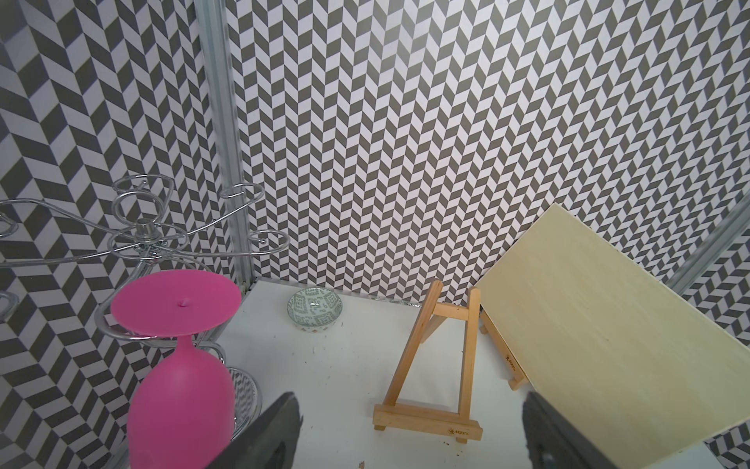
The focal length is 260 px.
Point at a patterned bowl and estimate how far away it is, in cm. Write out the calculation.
Position in the image: (315, 309)
Endpoints: (293, 294), (334, 322)
Size in the image = sqrt((334 - 293)^2 + (322 - 294)^2) = 50 px
Actual size: about 12.3 cm
Distance from the camera = focal length * actual size / size in the image = 260 * 12.3 / 50 = 64.0 cm
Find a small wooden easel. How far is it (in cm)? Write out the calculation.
Position in the image: (426, 423)
Endpoints: (426, 432), (446, 304)
Size in the image = sqrt((446 - 426)^2 + (432 - 304)^2) = 130 px
Actual size: about 21.1 cm
Distance from the camera = focal length * actual size / size in the image = 260 * 21.1 / 130 = 42.2 cm
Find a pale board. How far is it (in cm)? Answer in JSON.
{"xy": [588, 333], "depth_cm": 48.2}
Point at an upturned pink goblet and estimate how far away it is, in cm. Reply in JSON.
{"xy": [182, 366], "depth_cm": 23.8}
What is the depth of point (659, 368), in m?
0.396
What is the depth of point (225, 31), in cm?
46.4
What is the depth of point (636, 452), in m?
0.393
